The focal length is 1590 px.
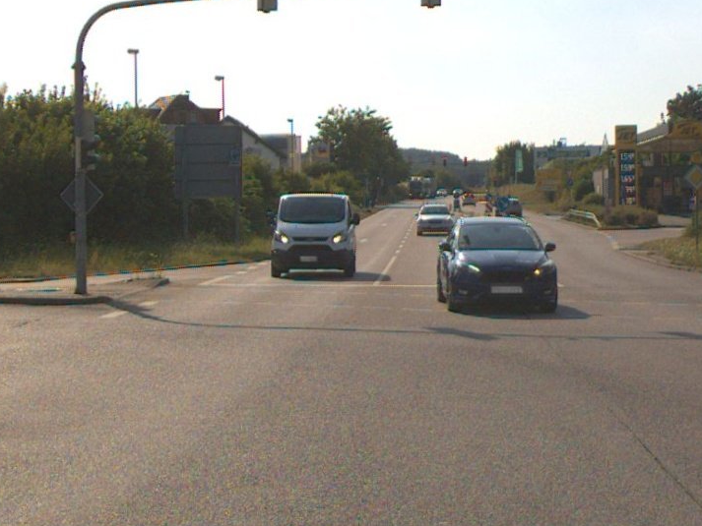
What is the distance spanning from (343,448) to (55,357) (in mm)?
7468

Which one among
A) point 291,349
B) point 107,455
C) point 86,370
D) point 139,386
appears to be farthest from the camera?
point 291,349

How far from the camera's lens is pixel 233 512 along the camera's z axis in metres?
8.50

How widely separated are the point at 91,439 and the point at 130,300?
58.0 ft

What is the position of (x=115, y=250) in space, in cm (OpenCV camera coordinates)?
(-712, -38, 4885)

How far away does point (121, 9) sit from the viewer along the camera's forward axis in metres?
30.8

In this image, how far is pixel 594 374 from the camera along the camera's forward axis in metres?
15.9

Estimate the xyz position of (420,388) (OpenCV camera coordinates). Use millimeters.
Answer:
(640, 1089, 14466)

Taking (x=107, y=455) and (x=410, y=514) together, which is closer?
(x=410, y=514)

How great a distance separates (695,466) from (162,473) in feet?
10.9

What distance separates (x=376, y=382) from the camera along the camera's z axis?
14904mm

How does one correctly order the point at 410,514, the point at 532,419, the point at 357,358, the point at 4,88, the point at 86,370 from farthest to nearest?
the point at 4,88
the point at 357,358
the point at 86,370
the point at 532,419
the point at 410,514

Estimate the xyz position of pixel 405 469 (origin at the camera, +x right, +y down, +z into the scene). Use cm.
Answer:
(34, 122, 988)

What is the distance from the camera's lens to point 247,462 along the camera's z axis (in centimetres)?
1020

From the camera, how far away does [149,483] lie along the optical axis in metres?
9.36

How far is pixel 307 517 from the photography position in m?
8.30

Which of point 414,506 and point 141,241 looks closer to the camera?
point 414,506

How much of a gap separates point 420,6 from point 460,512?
2237cm

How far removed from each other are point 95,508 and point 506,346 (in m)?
11.1

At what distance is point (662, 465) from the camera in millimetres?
9883

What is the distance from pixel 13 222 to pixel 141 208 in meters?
6.38

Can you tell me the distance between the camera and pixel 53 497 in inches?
352

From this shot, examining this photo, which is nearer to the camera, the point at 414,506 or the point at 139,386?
the point at 414,506
